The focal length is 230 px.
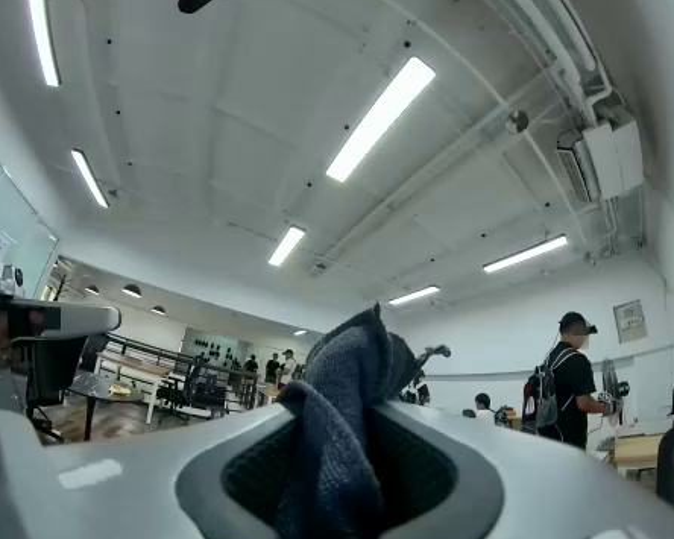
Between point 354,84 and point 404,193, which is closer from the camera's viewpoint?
point 354,84

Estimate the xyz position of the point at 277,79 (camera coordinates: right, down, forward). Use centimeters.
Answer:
(-60.5, -193.8, 193.9)

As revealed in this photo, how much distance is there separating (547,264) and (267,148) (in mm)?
4702

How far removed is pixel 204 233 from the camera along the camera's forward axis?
4330mm

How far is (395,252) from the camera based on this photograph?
4.06m

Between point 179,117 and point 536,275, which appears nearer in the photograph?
point 179,117

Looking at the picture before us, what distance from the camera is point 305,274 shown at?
5.25 meters

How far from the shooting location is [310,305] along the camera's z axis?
5.06m

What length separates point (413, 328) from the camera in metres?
5.52

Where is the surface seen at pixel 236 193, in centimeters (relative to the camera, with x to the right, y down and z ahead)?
(-159.5, -121.9, 339.7)

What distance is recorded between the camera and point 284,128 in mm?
2433

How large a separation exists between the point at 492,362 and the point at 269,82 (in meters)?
5.38

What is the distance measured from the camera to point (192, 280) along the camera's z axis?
3.95 metres

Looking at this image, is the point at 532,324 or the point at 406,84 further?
the point at 532,324

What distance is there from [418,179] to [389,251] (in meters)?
1.61

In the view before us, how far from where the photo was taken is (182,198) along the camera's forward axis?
3576 millimetres

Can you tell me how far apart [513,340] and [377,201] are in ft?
11.25
